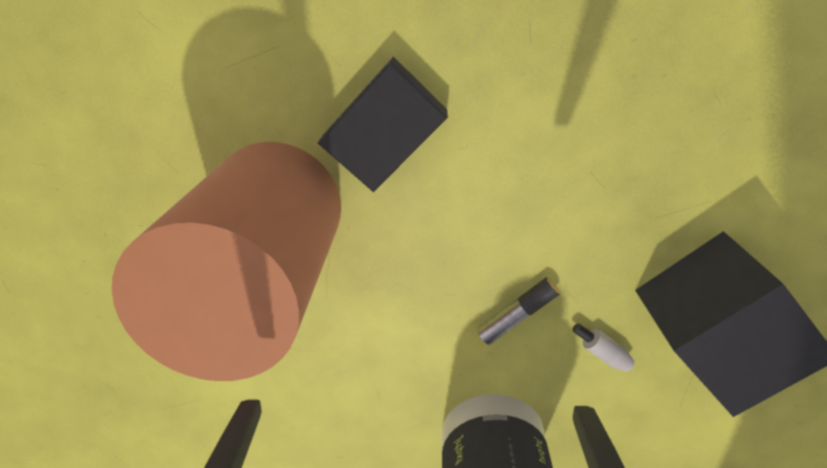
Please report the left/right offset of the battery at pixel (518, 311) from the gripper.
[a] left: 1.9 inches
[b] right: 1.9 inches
b
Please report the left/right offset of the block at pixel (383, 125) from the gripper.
left: 0.6 inches
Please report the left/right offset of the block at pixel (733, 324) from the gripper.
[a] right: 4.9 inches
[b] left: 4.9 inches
a
